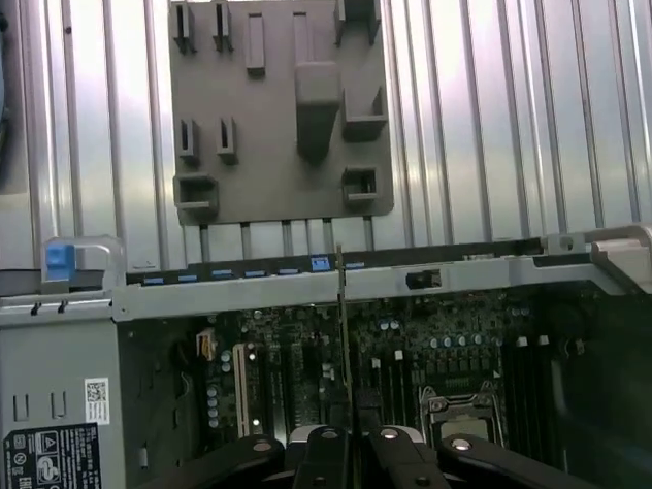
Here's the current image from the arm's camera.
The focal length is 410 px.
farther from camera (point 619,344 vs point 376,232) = point 376,232
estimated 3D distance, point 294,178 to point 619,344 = 298 mm
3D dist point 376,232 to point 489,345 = 151 mm
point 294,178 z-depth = 395 mm
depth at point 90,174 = 390 mm
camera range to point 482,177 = 410 mm
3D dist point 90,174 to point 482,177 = 383 mm
